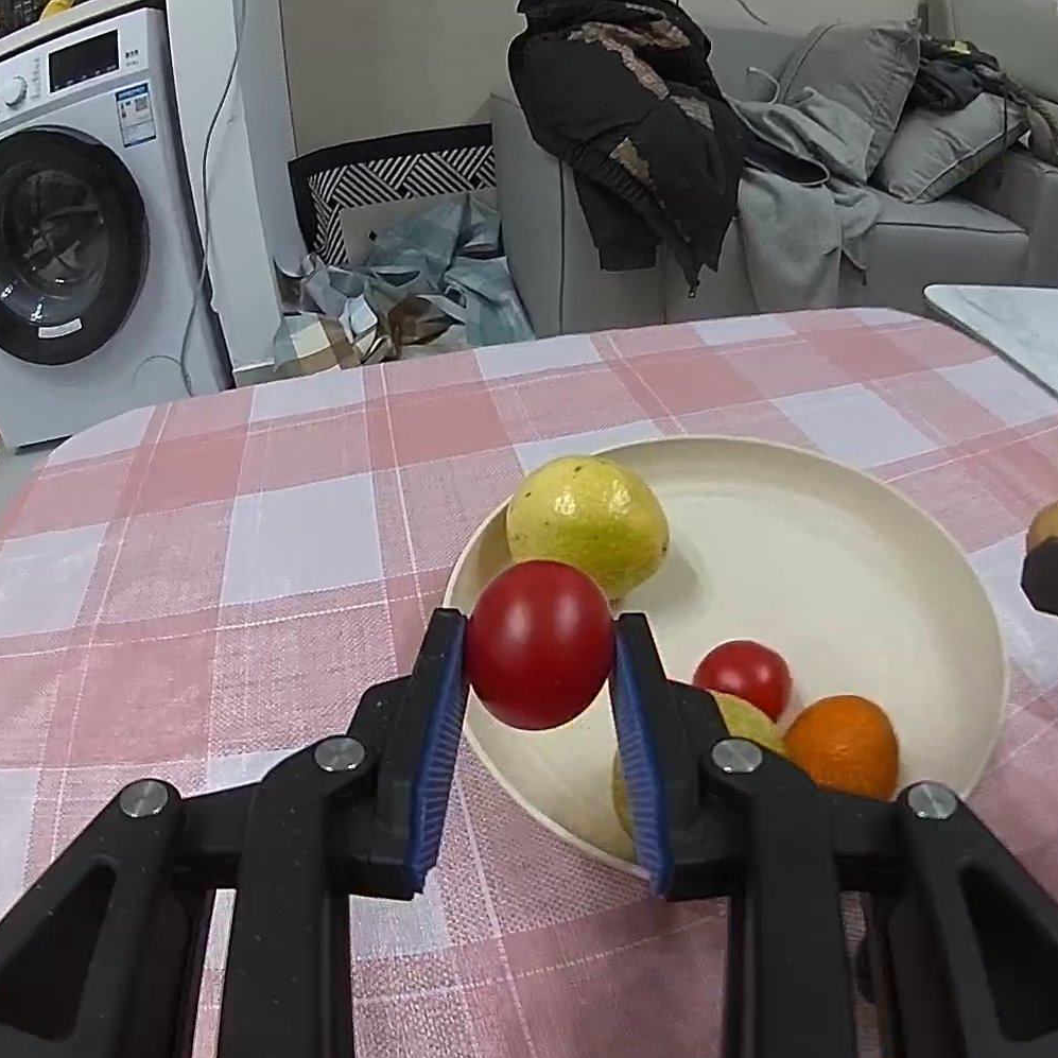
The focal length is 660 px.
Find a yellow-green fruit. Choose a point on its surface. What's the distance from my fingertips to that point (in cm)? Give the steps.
Where the fingertips would meet: pixel (538, 633), depth ≈ 13.1 cm
Yellow-green fruit: pixel (586, 523), depth ≈ 20.9 cm
Forward = object depth − fingertip depth = 20.9 − 13.1 = 7.8 cm
Right of the fingertips ≈ 1.5 cm
Down from the fingertips ≈ -1.5 cm
Straight-line distance = √(forward² + right² + down²) = √(7.8² + 1.5² + (-1.5)²) = 8.1 cm
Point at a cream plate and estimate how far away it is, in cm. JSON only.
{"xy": [876, 560], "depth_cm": 24.1}
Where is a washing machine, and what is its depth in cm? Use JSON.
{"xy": [48, 242], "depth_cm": 107.9}
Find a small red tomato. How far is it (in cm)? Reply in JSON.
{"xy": [743, 677], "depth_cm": 17.5}
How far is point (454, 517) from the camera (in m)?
0.288
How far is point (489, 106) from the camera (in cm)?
157.1
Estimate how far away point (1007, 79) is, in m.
1.132
